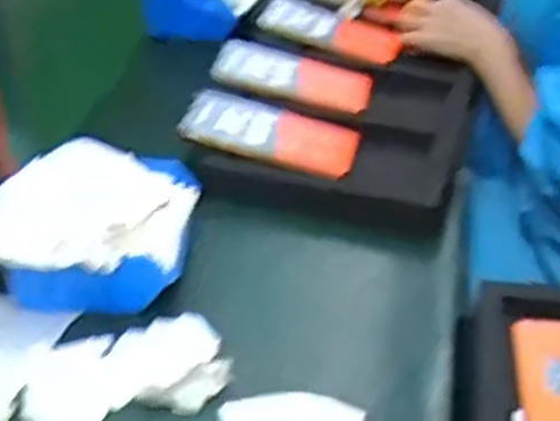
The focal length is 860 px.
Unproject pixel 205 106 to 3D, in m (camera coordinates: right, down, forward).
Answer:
(-0.072, -0.101, 0.831)

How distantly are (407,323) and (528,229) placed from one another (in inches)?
13.05

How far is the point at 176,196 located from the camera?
2.265 ft

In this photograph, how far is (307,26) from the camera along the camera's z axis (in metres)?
1.004

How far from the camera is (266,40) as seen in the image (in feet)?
3.134

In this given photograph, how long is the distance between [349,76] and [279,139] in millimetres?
151

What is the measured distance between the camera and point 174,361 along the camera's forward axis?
617mm

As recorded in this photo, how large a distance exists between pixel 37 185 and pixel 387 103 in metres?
0.376

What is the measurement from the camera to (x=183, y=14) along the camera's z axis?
3.347ft

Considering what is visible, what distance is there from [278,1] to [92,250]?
52.0 centimetres

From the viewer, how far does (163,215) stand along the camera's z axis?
2.215ft

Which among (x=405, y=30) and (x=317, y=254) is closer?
(x=317, y=254)

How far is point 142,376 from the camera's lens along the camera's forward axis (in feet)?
1.998

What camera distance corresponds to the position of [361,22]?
1046 mm

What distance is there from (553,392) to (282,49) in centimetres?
48.0

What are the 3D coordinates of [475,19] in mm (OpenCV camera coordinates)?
(216, -210, 941)

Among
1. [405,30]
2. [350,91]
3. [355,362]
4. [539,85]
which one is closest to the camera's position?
[355,362]

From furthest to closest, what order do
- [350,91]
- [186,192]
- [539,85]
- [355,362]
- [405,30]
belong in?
1. [405,30]
2. [350,91]
3. [539,85]
4. [186,192]
5. [355,362]

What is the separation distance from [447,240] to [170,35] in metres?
0.489

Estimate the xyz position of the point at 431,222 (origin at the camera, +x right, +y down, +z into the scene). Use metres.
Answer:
(0.130, 0.011, 0.736)

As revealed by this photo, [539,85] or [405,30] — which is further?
[405,30]

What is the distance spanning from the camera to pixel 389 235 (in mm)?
743

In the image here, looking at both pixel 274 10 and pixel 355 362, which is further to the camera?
pixel 274 10
